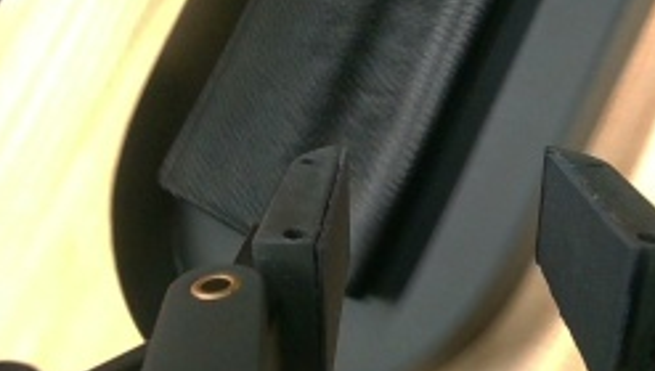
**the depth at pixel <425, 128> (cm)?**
~17.0 centimeters

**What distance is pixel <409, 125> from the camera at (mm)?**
~171 millimeters

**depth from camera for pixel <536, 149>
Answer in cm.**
~16.3 centimeters

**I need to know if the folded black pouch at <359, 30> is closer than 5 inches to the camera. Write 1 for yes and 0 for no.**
0

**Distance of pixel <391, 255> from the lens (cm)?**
~17.7 centimeters

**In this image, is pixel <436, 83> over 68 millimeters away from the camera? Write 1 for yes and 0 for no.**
1

